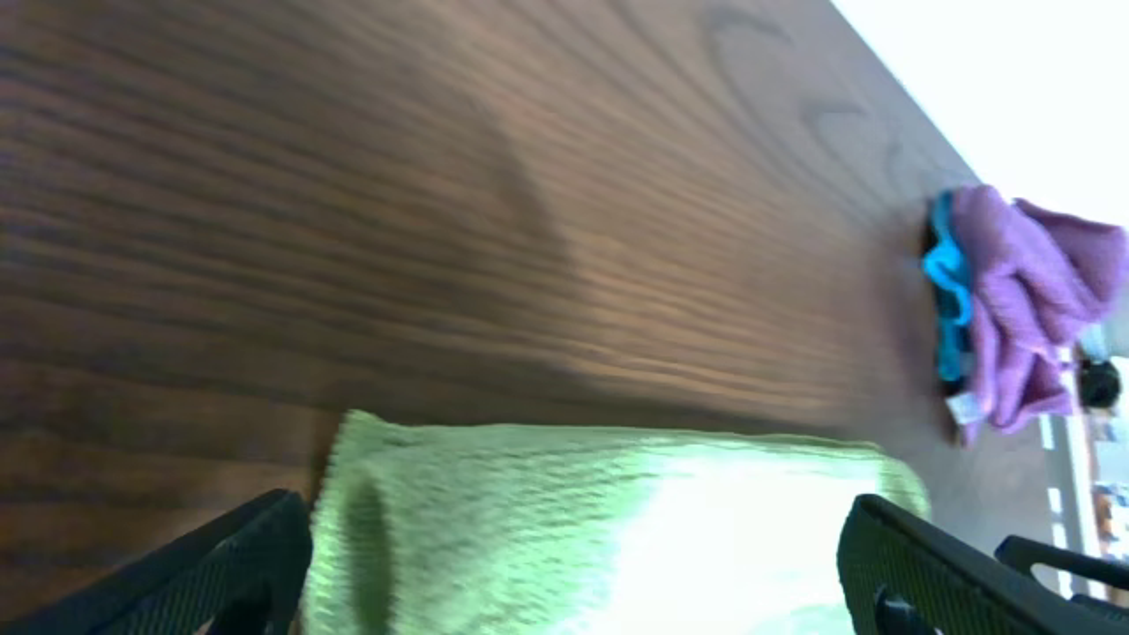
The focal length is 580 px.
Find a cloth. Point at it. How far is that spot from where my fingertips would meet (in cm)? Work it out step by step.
Where the fingertips would meet: at (562, 521), depth ≈ 9.5 cm
Cloth: at (1045, 254), depth ≈ 43.8 cm
Ahead = object depth - fingertip depth = 43.8 - 9.5 = 34.3 cm
Right of the fingertips ≈ 36.9 cm
Down from the fingertips ≈ -8.3 cm
Total distance = √(ahead² + right² + down²) = √(34.3² + 36.9² + (-8.3)²) = 51.1 cm
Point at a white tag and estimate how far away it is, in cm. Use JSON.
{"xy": [962, 404], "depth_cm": 45.2}
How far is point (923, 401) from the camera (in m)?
0.425
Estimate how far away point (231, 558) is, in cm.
7.5
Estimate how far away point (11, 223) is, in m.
0.093
